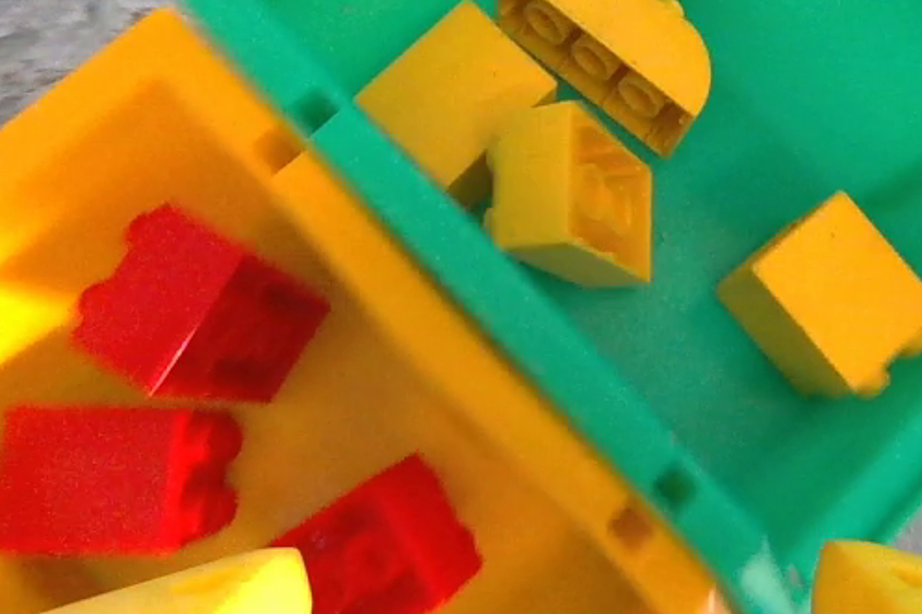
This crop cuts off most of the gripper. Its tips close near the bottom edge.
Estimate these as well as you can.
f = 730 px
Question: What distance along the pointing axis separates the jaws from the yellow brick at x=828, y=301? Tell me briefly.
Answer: 90 millimetres forward.

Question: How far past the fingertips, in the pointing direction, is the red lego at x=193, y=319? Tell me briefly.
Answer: Something like 50 millimetres.

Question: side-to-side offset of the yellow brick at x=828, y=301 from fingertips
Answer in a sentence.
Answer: It's 65 millimetres to the right.

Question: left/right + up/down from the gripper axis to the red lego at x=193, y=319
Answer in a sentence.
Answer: Move 67 millimetres to the left and 13 millimetres up to align with the red lego at x=193, y=319.

